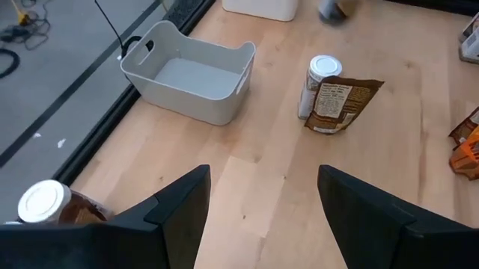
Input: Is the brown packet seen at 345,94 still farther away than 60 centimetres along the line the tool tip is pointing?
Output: no
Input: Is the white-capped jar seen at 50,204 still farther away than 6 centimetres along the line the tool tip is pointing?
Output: yes
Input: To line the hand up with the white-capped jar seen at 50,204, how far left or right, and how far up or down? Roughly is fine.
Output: Along its own axes, the gripper should go toward the white-capped jar seen at 50,204 by 20 centimetres left and 9 centimetres down.
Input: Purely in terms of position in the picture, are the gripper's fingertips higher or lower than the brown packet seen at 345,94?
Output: In the picture, the gripper's fingertips appear lower than the brown packet seen at 345,94.
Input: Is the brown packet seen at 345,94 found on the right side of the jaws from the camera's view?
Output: yes
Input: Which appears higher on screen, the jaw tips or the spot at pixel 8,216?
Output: In the 2D image, the jaw tips appear higher than the spot at pixel 8,216.
